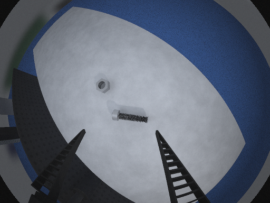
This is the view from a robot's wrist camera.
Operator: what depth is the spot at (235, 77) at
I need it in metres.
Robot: 0.824 metres
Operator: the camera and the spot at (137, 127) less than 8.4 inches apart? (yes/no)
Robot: no
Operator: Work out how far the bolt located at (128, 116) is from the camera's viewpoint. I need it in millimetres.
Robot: 252 millimetres
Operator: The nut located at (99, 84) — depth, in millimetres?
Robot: 283 millimetres
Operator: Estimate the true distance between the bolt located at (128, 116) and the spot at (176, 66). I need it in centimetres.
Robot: 22.1 centimetres
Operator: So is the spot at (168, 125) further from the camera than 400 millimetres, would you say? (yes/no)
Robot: no
